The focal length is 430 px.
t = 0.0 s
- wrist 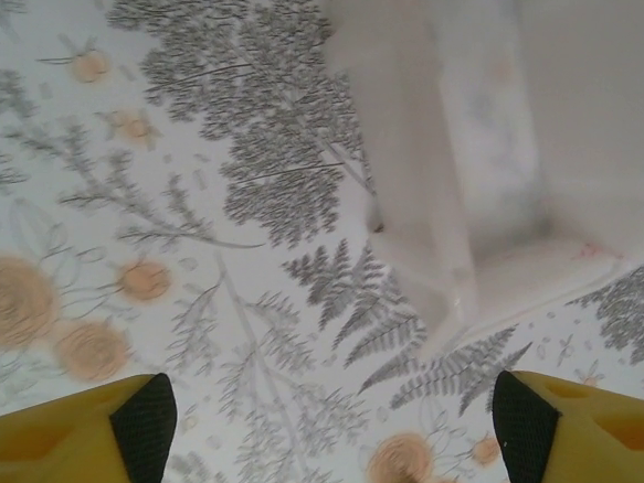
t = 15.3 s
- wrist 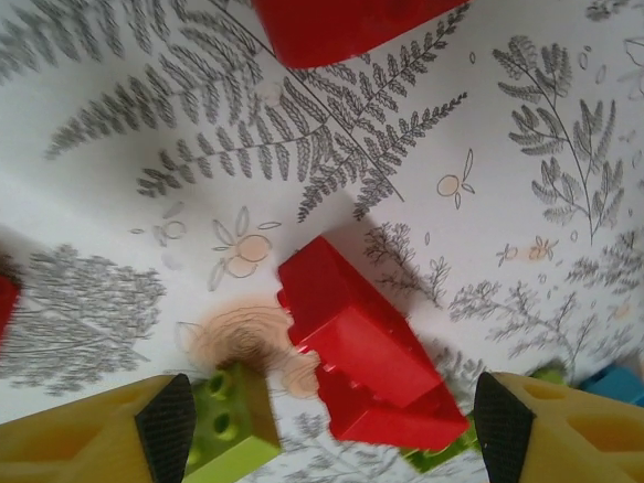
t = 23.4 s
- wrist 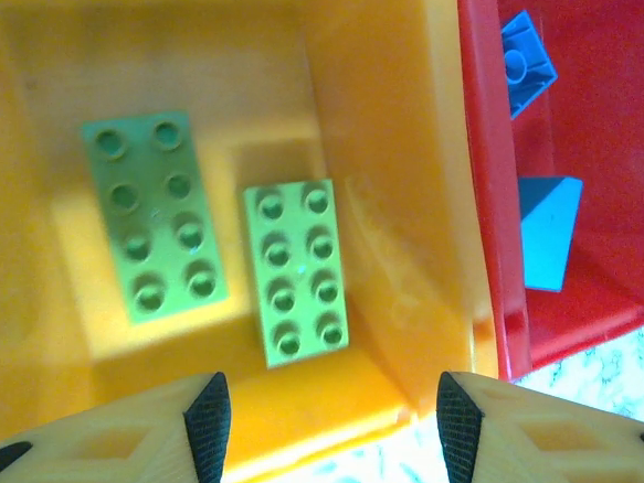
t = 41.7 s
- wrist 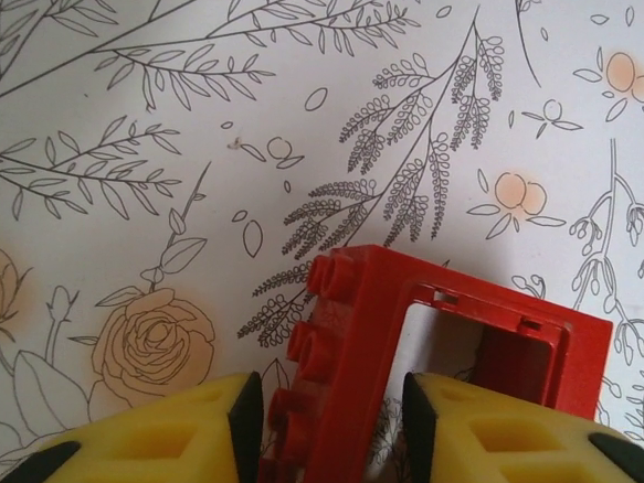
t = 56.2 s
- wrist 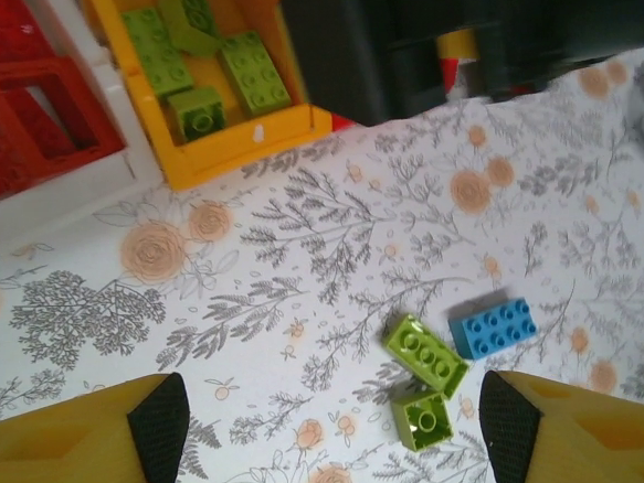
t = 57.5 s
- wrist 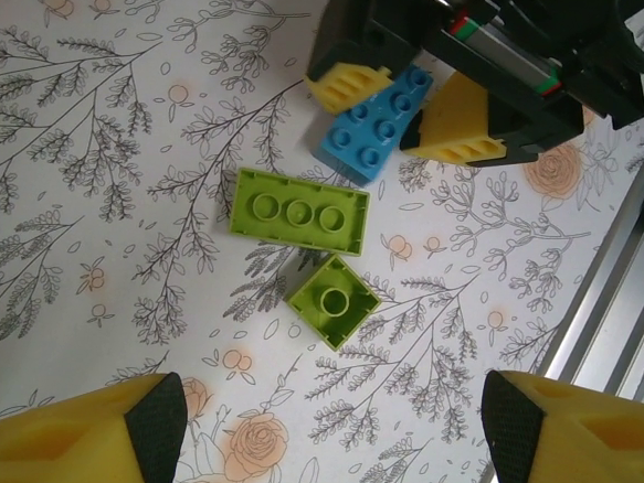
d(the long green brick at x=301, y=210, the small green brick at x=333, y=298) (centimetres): 4.4
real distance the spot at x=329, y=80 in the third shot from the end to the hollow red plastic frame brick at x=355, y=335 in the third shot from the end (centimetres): 6.8
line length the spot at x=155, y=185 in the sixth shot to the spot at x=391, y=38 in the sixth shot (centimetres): 12.7
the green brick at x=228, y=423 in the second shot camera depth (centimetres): 14.8
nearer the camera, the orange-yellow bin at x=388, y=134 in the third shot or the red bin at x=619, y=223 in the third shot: orange-yellow bin
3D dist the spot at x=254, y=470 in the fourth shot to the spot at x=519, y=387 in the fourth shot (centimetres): 6.0
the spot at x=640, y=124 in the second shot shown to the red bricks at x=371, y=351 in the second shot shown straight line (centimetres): 12.7
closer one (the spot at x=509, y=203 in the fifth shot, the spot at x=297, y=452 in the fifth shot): spot at x=297, y=452 in the fifth shot
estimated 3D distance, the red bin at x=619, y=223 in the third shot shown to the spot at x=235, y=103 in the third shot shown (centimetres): 17.3
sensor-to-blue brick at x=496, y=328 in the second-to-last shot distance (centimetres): 33.0
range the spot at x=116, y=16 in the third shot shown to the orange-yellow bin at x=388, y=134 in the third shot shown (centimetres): 9.8
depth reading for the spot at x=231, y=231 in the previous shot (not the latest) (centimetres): 30.5
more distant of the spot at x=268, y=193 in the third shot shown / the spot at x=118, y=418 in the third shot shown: spot at x=268, y=193 in the third shot shown
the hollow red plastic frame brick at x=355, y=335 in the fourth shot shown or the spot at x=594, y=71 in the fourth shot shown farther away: spot at x=594, y=71 in the fourth shot shown
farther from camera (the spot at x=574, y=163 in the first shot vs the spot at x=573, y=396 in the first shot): spot at x=574, y=163 in the first shot
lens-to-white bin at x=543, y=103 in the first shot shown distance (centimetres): 23.3
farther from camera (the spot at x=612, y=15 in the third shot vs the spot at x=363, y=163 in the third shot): spot at x=612, y=15 in the third shot
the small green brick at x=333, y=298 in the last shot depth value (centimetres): 20.1
